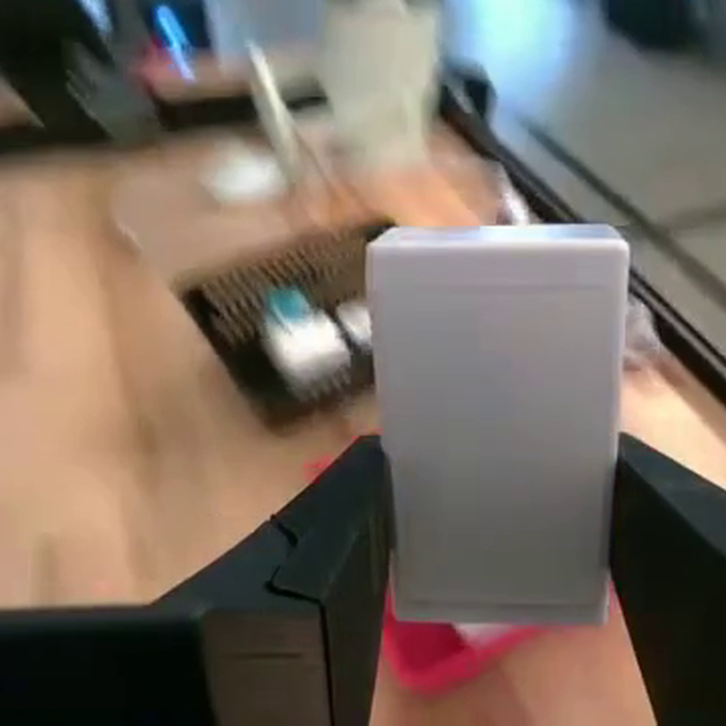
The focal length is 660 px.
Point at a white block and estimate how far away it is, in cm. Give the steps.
Location: (499, 299)
Opposite edges: (384, 424), (618, 424)
Size in pixels = 618 - 384 = 234 px
Real size ≈ 3.4 cm
Depth = focal length * real size / size in pixels = 660 * 3.4 / 234 = 9.6 cm
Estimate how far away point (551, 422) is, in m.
0.10
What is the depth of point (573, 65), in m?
3.01
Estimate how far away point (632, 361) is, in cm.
44.2
